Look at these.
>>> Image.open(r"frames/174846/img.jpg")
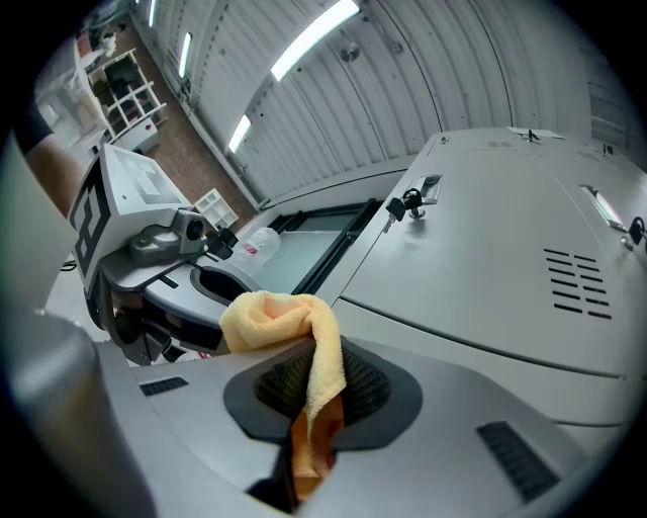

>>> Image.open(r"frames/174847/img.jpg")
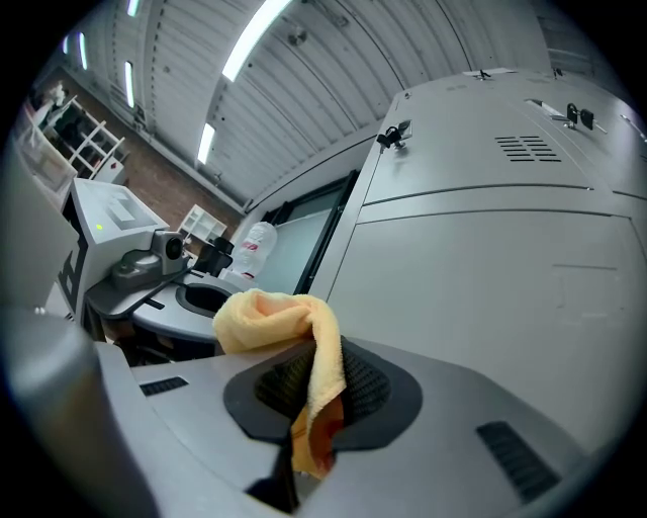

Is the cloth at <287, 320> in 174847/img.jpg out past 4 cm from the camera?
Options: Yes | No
Yes

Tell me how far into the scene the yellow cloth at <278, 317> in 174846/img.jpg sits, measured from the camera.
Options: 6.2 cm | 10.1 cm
10.1 cm

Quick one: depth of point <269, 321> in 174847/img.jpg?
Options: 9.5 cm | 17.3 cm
9.5 cm

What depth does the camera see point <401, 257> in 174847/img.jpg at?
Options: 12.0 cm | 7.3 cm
12.0 cm

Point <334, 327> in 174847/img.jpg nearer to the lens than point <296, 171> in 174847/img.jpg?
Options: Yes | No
Yes

